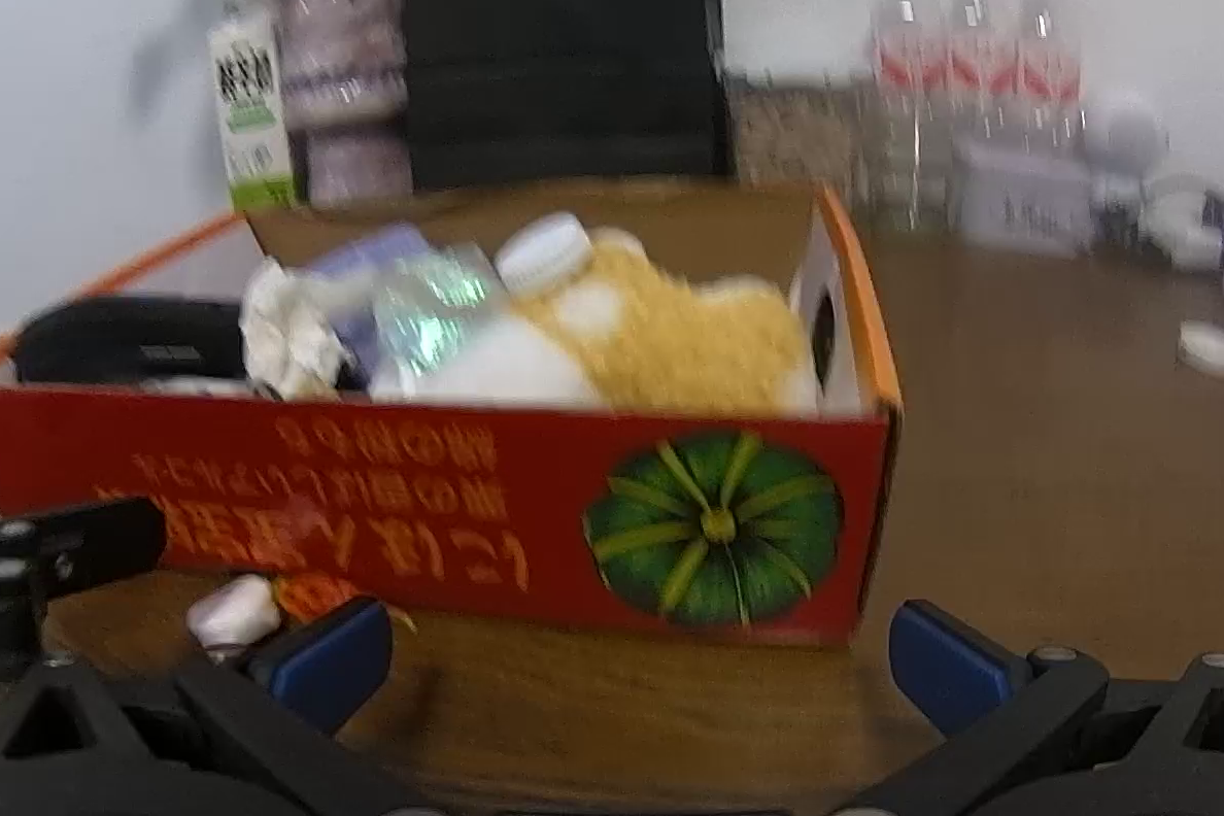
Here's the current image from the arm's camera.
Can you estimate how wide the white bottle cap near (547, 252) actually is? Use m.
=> 0.030 m.
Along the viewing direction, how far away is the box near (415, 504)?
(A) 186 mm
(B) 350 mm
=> A
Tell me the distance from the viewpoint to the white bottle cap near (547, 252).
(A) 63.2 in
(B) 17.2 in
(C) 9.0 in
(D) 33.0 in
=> C
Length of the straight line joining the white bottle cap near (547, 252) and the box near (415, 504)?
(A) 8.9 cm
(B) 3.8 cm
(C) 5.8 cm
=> A
